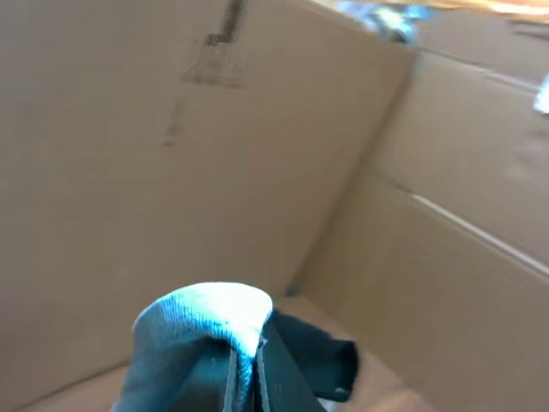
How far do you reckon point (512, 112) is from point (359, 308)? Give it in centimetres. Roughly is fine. Approx. 62cm
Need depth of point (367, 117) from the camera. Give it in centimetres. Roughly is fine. Approx. 90cm
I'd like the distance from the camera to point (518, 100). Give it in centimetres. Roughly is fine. Approx. 79cm
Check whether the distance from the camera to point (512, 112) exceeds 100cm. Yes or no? No
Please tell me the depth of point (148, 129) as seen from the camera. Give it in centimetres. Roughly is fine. Approx. 49cm
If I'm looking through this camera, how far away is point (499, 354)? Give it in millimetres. Approx. 876mm
